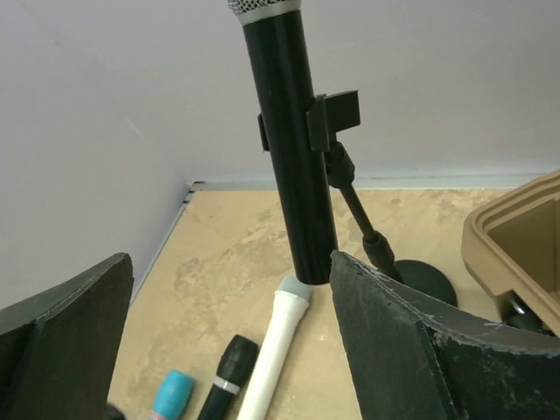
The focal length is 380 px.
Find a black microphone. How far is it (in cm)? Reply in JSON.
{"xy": [236, 365], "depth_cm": 50.2}
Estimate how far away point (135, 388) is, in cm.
62.0
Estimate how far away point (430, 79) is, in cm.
43.8
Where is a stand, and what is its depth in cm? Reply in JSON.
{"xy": [334, 109], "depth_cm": 27.1}
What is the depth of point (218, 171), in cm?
82.8
